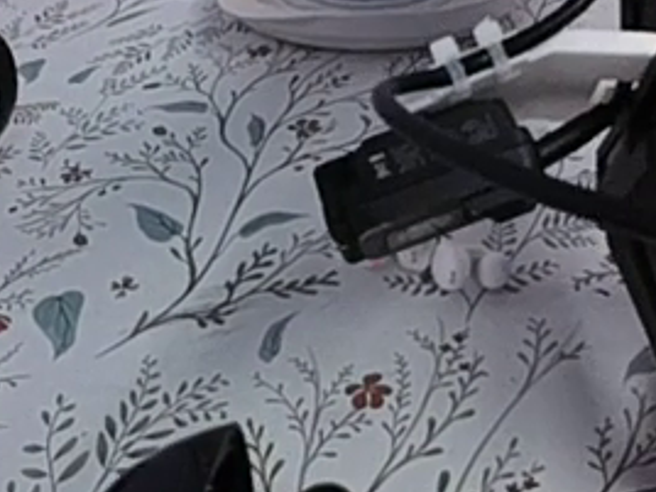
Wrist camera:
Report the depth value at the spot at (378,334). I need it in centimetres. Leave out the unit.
27.3
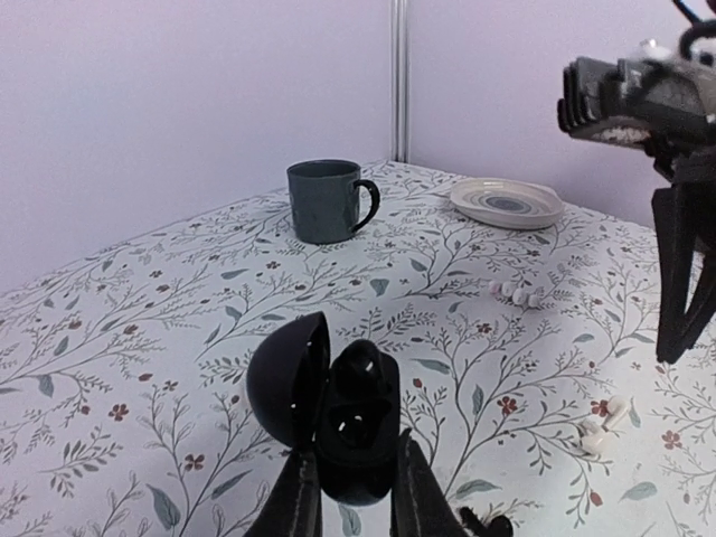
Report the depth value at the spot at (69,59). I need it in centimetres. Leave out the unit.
34.4
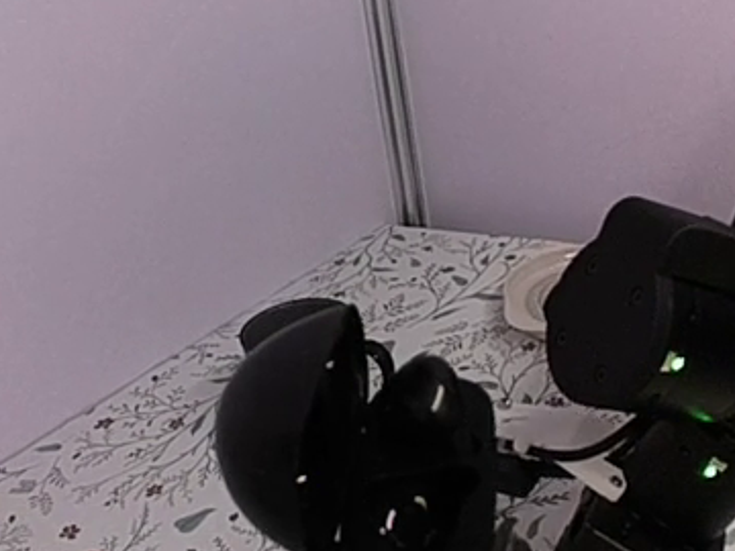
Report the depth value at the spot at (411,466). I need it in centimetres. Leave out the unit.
9.4
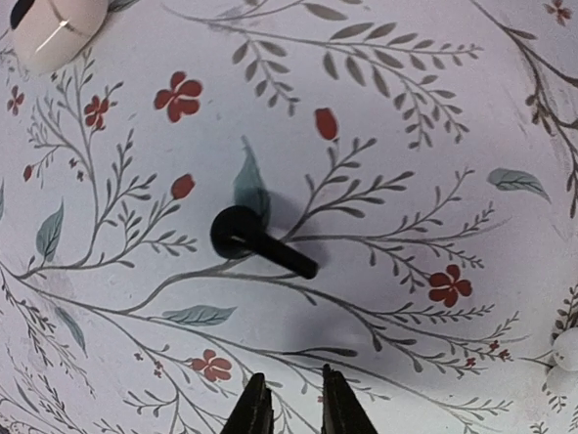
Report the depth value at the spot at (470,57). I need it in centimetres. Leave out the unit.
8.1
